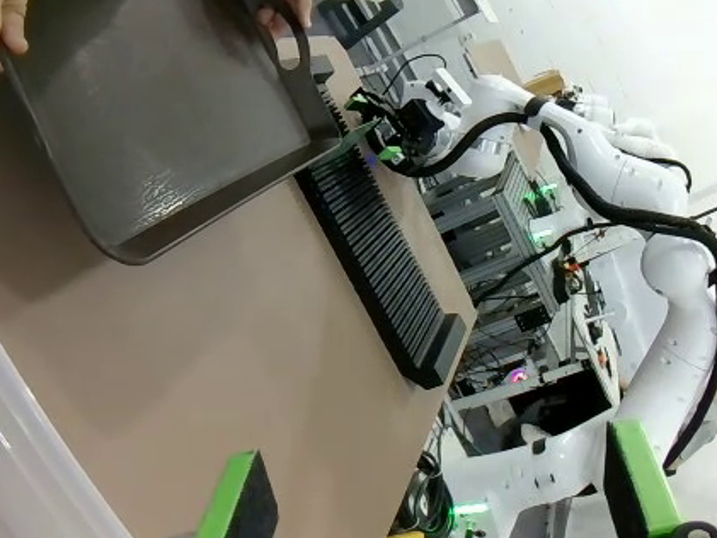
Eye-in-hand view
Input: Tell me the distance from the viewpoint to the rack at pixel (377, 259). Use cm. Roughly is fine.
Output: 85 cm.
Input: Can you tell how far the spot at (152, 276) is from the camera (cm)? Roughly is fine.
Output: 51 cm.
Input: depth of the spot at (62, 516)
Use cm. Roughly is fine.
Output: 29 cm.
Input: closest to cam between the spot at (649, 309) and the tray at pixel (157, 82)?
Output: The tray at pixel (157, 82).
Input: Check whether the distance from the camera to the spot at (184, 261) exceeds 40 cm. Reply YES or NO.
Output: YES.
